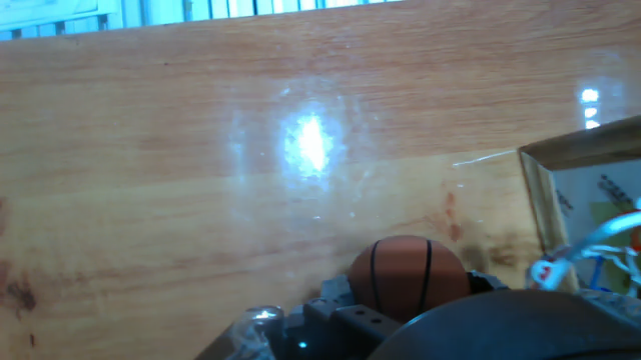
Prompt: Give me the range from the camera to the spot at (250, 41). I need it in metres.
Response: approximately 0.471m

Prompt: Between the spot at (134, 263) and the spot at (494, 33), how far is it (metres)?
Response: approximately 0.440m

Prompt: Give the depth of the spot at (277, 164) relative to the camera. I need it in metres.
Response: approximately 0.469m

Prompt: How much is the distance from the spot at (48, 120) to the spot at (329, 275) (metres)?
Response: approximately 0.329m

